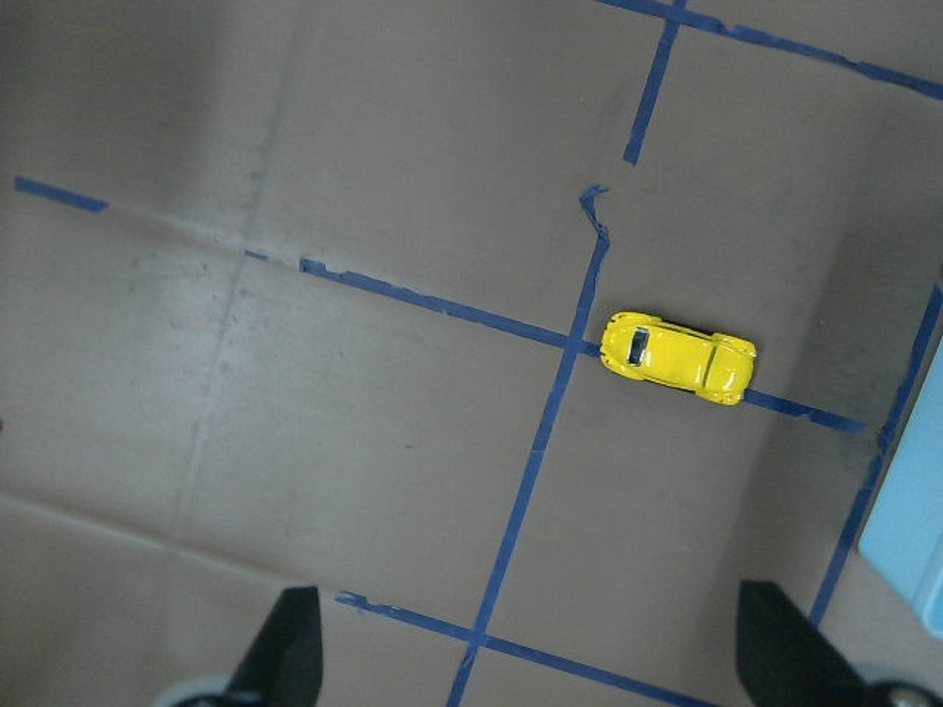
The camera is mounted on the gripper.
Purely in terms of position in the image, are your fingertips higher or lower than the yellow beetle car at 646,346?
Lower
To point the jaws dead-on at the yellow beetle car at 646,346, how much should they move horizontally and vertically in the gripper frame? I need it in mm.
Right by 107 millimeters / up by 33 millimeters
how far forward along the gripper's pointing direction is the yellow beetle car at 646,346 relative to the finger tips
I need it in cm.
Approximately 32.3 centimeters
